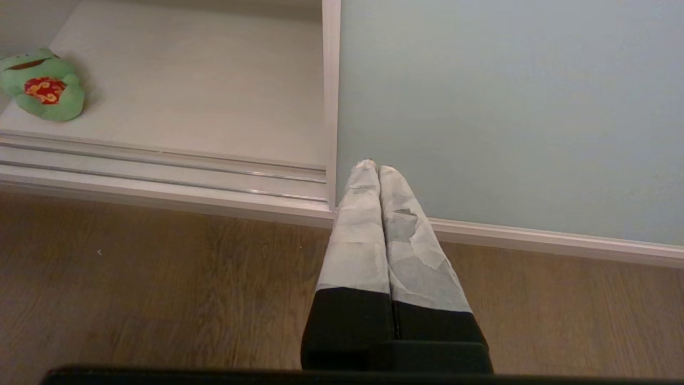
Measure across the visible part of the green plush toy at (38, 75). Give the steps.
Physical size ≈ 15.1 cm
Endpoints: (32, 52), (50, 120)
Size in the image = √((50 − 32)² + (120 − 52)²) = 70 px
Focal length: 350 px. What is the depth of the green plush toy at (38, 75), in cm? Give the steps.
Depth = focal length × physical size / size in the image = 350 × 15.1 / 70 = 75.5 cm
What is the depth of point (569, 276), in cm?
73.8
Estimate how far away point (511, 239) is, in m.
0.699
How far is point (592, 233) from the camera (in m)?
0.666
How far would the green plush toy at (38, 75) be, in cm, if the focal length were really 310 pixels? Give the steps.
Depth = focal length × physical size / size in the image = 310 × 15.1 / 70 = 66.9 cm
